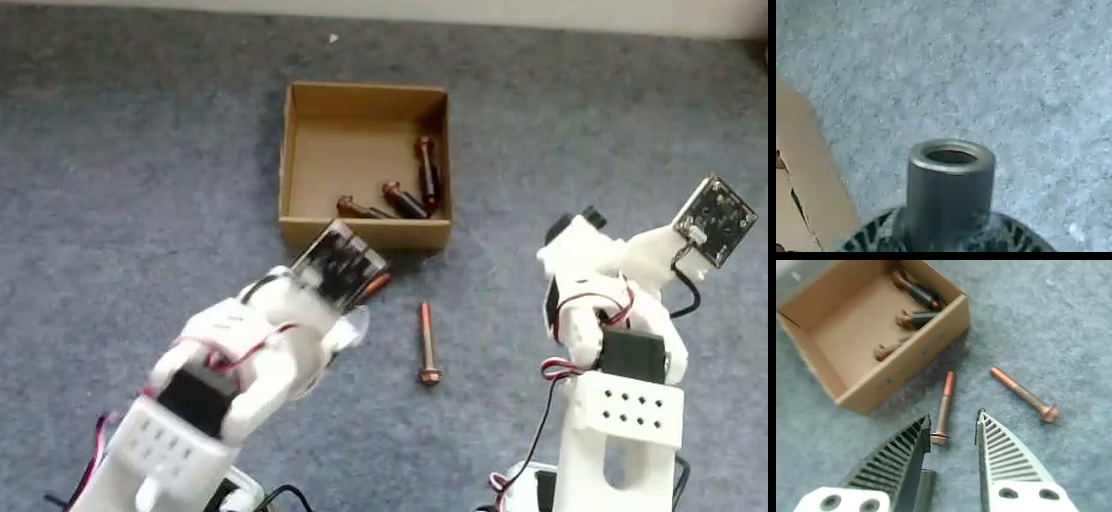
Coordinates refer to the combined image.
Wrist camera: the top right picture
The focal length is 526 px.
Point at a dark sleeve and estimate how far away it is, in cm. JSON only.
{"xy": [949, 183], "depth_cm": 10.7}
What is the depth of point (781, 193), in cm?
31.4
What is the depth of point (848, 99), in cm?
32.1
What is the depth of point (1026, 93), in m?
0.270
